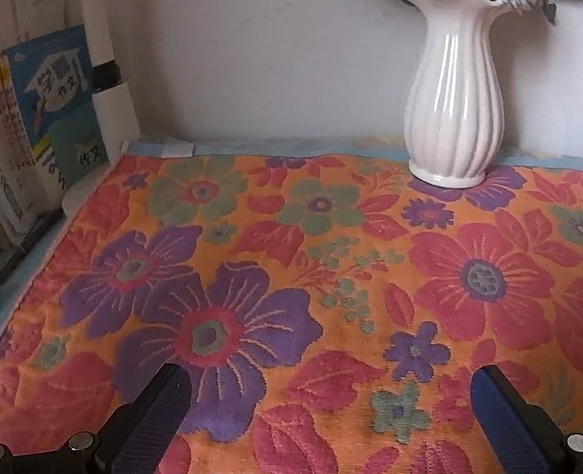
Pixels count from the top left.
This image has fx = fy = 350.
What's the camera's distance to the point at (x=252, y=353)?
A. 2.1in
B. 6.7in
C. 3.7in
B. 6.7in
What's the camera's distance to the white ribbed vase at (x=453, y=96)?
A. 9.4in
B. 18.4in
A. 9.4in
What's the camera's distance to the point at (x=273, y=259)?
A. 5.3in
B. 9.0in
B. 9.0in
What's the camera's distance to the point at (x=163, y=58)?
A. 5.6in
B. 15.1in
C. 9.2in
B. 15.1in
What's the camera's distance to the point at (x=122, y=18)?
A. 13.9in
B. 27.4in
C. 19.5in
A. 13.9in
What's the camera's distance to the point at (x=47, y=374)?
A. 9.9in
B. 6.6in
B. 6.6in
